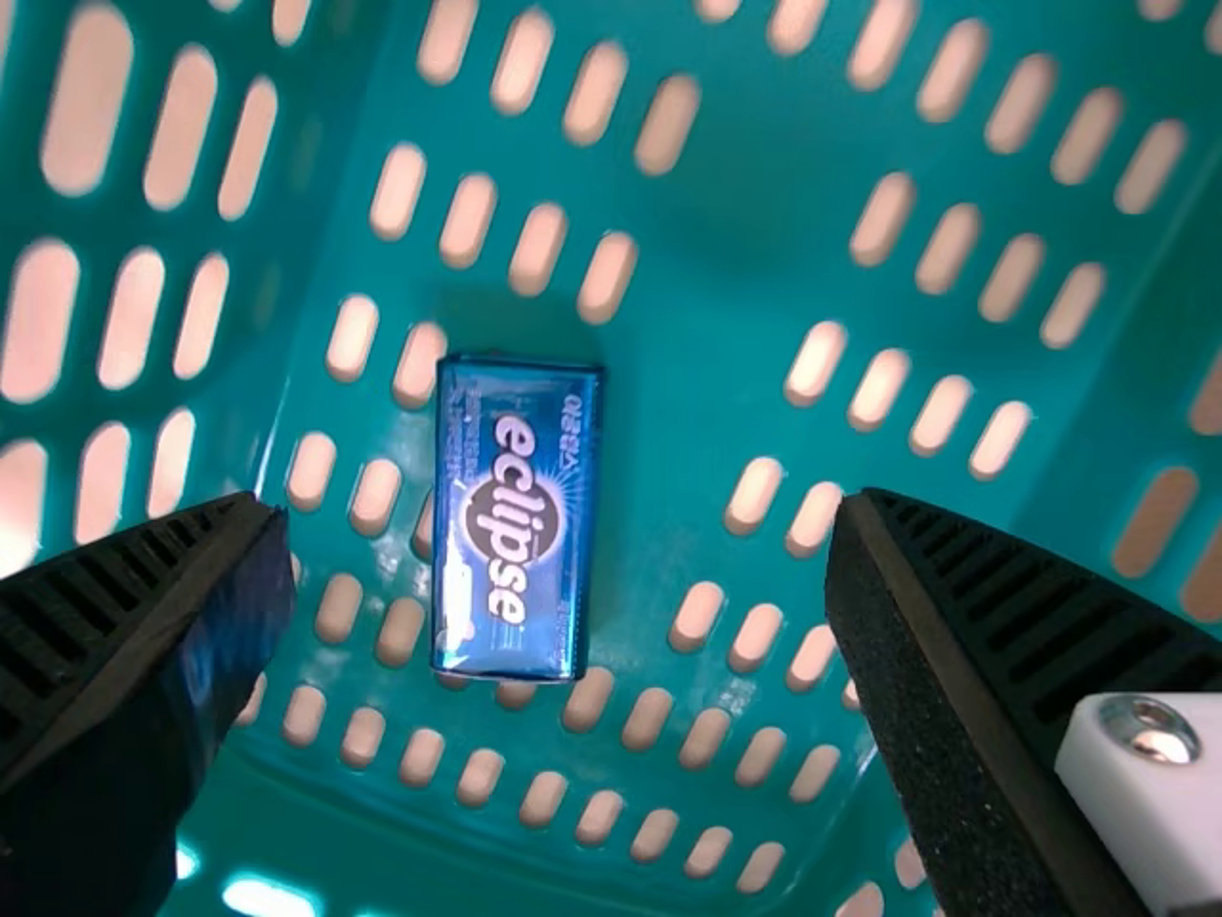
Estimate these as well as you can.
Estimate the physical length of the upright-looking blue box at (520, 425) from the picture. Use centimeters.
I'd guess 7.7 centimeters.
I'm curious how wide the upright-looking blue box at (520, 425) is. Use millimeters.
Probably around 37 millimeters.
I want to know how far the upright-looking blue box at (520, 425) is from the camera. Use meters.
Somewhere near 0.169 meters.
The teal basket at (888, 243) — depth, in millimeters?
Looks like 180 millimeters.
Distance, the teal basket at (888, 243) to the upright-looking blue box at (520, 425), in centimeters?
About 9.9 centimeters, straight-line.
